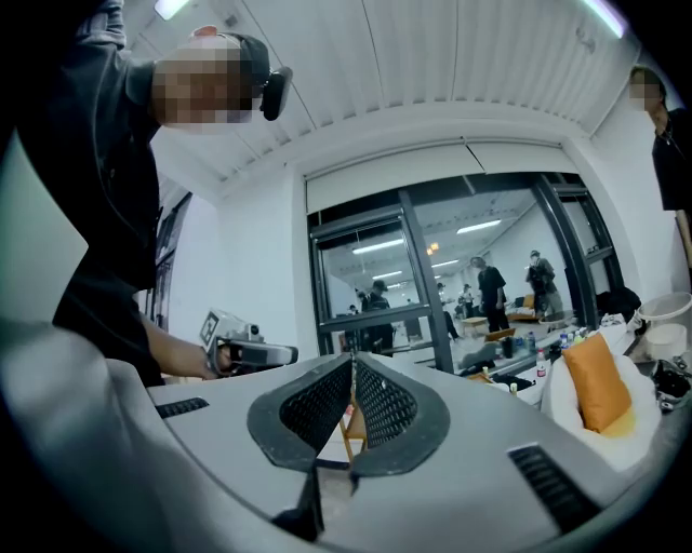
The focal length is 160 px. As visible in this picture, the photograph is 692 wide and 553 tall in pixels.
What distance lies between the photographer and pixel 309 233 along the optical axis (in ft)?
4.90

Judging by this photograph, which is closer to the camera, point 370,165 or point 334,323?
point 334,323

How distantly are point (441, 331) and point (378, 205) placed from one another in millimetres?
1173

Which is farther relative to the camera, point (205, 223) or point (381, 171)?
point (205, 223)

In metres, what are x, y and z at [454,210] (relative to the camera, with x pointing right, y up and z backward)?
(2.342, 1.471, -3.196)

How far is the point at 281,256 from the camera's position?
1.20 metres

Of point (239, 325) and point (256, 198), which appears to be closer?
point (239, 325)

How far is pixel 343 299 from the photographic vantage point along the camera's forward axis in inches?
59.34

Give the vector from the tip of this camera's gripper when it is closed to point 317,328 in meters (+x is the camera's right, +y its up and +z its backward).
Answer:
(-0.268, -0.389, -1.176)

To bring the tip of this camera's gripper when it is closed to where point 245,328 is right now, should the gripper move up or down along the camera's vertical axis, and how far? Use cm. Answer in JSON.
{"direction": "down", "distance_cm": 4.2}

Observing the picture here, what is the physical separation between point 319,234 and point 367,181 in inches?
26.66

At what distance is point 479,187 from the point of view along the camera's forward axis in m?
1.41

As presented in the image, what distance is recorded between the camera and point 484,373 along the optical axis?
1.971ft

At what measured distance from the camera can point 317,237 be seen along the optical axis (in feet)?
4.84

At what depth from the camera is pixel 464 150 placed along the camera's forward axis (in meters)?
1.24

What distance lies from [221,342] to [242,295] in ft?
4.13

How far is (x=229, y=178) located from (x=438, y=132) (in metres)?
2.55

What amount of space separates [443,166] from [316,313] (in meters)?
1.77

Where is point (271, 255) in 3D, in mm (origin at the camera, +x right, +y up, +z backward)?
(-637, 157, -1235)

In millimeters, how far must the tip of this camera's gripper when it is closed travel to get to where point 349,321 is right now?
1172

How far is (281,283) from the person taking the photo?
1.14 m

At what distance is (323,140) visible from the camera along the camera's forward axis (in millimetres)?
1377

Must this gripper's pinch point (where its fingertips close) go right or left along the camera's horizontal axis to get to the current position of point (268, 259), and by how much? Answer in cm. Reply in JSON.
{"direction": "left", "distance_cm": 65.8}

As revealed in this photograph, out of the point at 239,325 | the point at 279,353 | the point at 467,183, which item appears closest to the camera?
the point at 279,353

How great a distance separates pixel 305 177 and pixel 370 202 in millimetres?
818

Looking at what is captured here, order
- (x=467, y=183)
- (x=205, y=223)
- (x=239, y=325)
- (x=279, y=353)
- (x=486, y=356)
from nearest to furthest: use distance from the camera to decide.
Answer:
(x=279, y=353) < (x=239, y=325) < (x=486, y=356) < (x=467, y=183) < (x=205, y=223)

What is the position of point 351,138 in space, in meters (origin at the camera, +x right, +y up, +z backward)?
(0.008, 1.323, -1.315)
